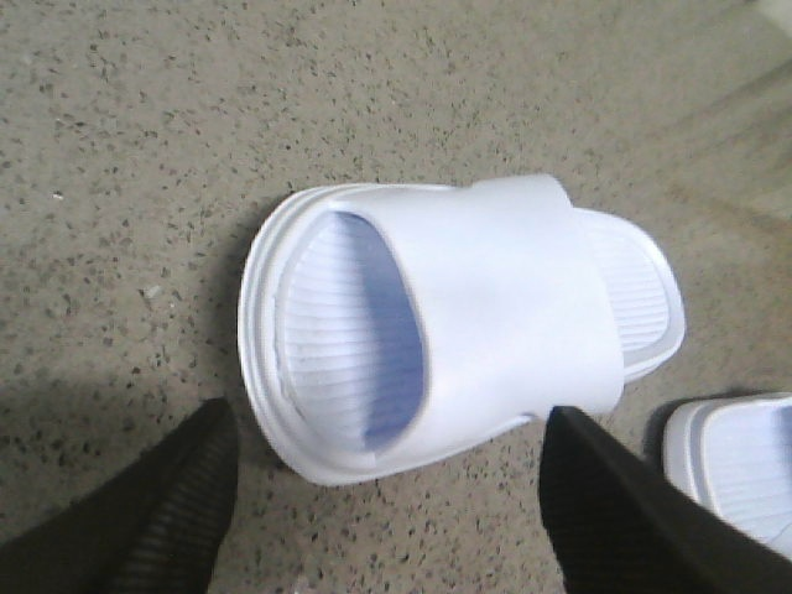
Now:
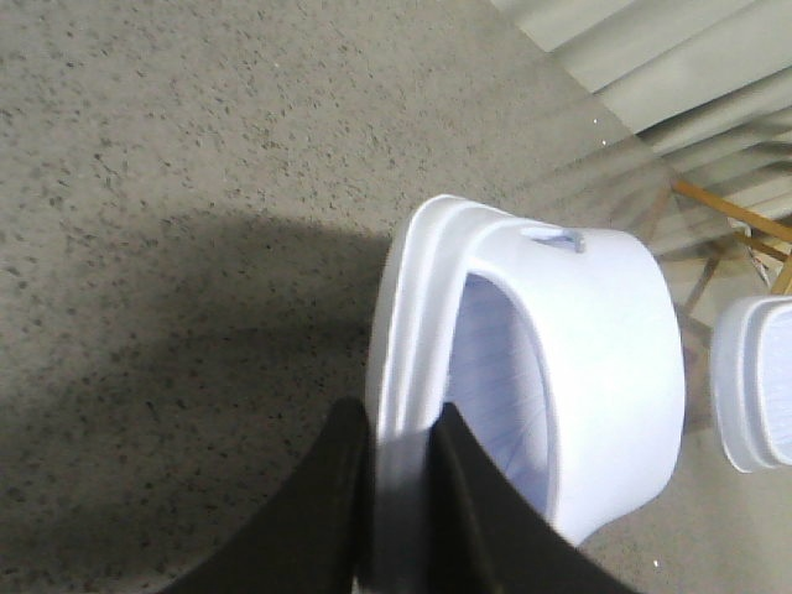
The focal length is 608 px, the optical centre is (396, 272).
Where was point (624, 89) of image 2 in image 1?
out of view
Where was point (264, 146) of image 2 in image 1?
[290, 47]
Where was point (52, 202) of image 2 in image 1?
[42, 88]
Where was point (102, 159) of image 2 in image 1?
[99, 50]
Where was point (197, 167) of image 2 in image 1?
[208, 64]
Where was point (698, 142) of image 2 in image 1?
out of view
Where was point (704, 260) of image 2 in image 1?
out of view
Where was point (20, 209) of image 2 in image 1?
[7, 93]
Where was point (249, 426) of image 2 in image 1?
hidden
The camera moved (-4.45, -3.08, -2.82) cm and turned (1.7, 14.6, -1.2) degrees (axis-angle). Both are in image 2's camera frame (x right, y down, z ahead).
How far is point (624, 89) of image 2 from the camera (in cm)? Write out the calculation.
In image 1: out of view, so can't triangulate
Depth ≈ 75.7 cm
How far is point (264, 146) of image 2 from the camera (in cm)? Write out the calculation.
In image 1: (290, 47)
Lens distortion: small
Without the rotation = (290, 47) rotated by (-1.7, -14.6, 1.2) degrees = (126, 46)
Disparity in x = 126 - 264 = -138 px
Pixels from centre = 126 - 396 = -270 px
Depth = (focal length · move right - pixels from centre · move ahead) / disparity = (608 · (-4.45) - (-270) · (-2.82)) / (-138) = (-2705.6 - 761.4) / (-138) = -3467 / (-138) = 25.1 cm
